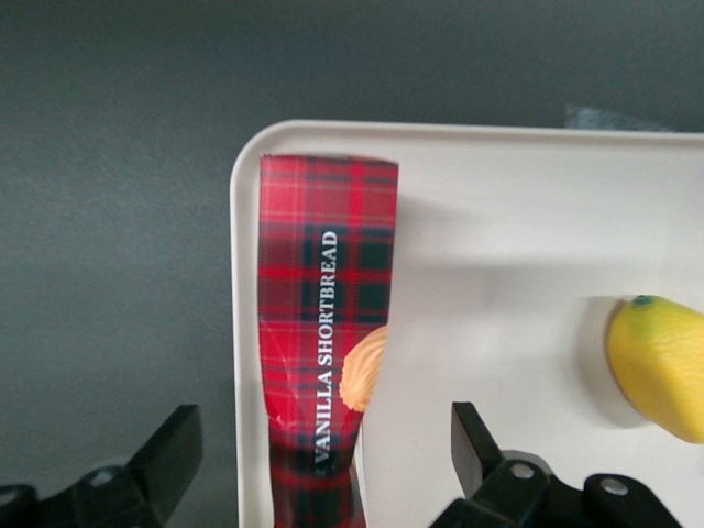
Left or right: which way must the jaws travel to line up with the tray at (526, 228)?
right
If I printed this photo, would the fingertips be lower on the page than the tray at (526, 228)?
yes
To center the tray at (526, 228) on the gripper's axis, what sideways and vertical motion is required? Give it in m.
right: 0.106, then up: 0.063
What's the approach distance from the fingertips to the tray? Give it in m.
0.080
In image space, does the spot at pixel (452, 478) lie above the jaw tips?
no
